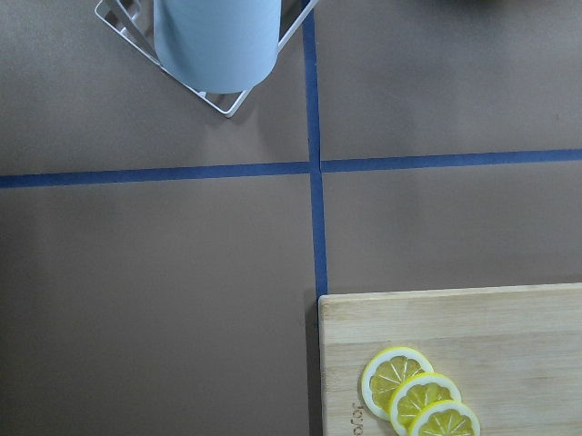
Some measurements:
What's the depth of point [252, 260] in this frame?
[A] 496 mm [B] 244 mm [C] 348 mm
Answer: [C] 348 mm
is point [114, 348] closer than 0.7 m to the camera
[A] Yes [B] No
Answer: [A] Yes
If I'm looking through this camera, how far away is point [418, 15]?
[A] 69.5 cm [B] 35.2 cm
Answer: [B] 35.2 cm
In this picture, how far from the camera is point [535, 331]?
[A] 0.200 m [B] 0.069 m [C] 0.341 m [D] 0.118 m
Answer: [C] 0.341 m
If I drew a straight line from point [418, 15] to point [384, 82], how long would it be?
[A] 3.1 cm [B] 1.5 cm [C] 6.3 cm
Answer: [C] 6.3 cm
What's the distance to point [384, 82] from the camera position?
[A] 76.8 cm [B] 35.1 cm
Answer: [B] 35.1 cm
